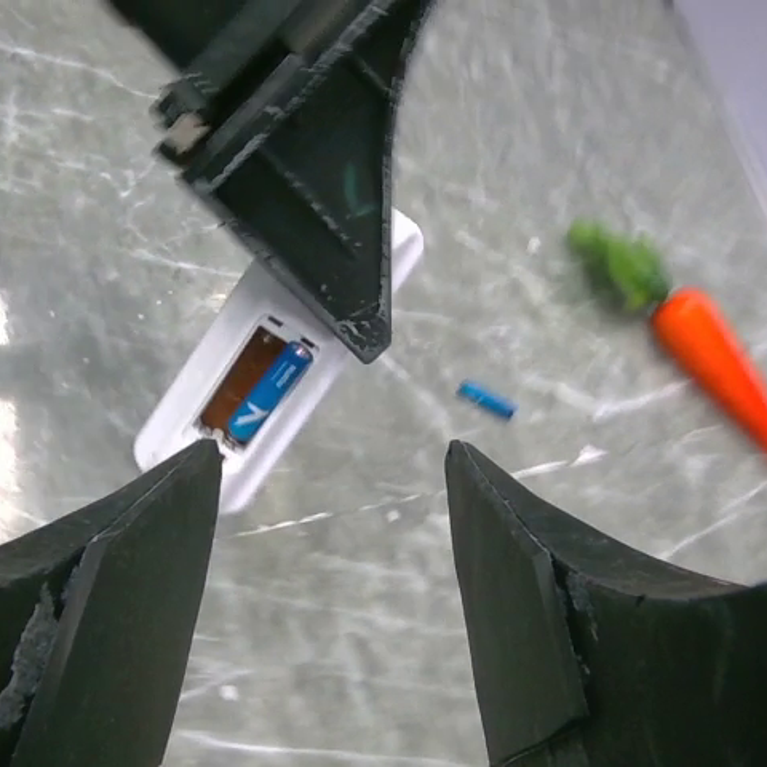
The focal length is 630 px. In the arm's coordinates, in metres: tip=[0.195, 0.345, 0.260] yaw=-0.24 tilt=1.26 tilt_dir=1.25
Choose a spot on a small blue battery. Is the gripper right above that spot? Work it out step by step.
Small blue battery: at (293, 363)
Spot straight below the gripper: (242, 559)
Error right in the image ≈ 0.000 m
Error up in the image ≈ 0.050 m
Image right, in the arm's axes = (cos(yaw), sin(yaw)) = (cos(-0.24), sin(-0.24)) = (0.971, -0.238)
Image up, in the arm's axes = (-sin(yaw), cos(yaw)) = (0.238, 0.971)
Move = error right * image right + error up * image up = 0.000 * (0.971, -0.238) + 0.050 * (0.238, 0.971) = (0.012, 0.049) m
New position = tip + move = (0.195, 0.345) + (0.012, 0.049) = (0.207, 0.394) m
Length of the move = sqrt(0.012^2 + 0.049^2) = 0.050 m
Lined up (within 0.02 m)? 0.050 >= 0.02, so no
